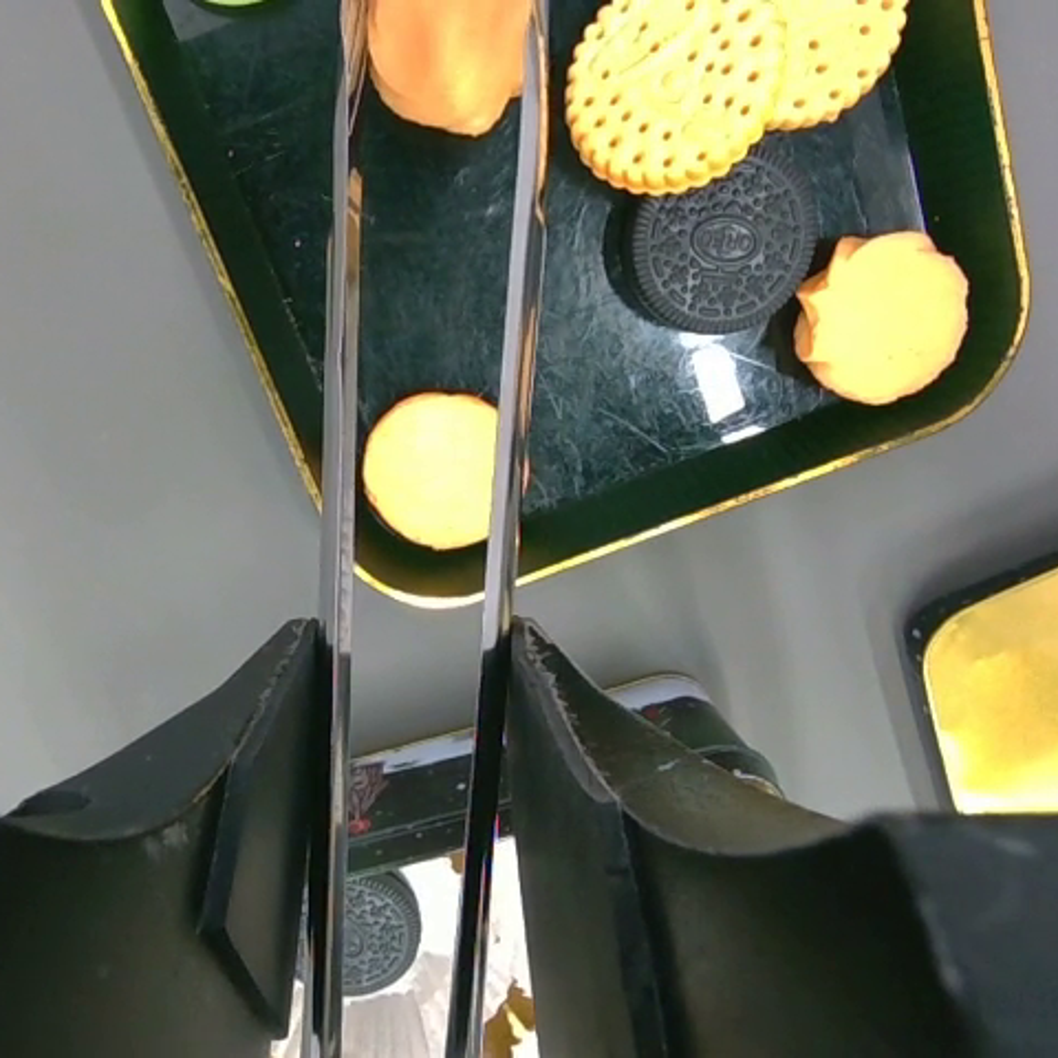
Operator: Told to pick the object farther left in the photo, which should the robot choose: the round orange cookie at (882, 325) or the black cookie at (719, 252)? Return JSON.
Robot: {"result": "the black cookie"}
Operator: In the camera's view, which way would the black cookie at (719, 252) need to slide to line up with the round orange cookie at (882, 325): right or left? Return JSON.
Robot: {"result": "right"}
